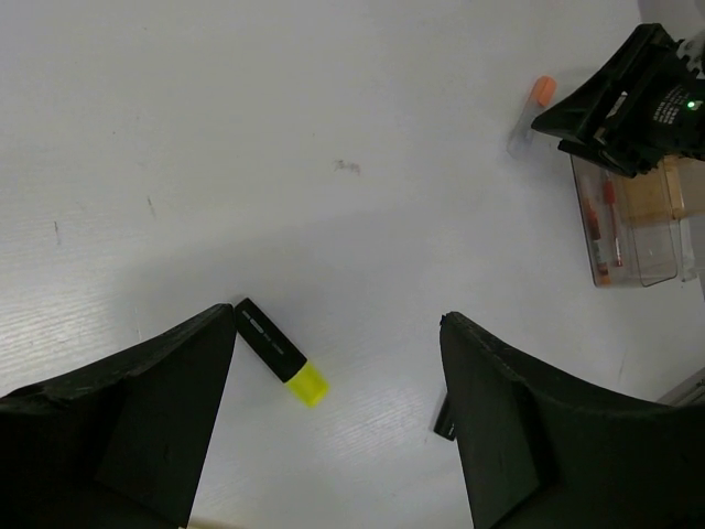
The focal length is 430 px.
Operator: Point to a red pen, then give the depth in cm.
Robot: (613, 228), 58 cm
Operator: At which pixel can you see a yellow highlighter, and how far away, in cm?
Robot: (281, 353), 35 cm
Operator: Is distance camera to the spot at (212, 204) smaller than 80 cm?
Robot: Yes
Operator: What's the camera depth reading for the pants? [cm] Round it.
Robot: I don't see the pants anywhere in the frame.
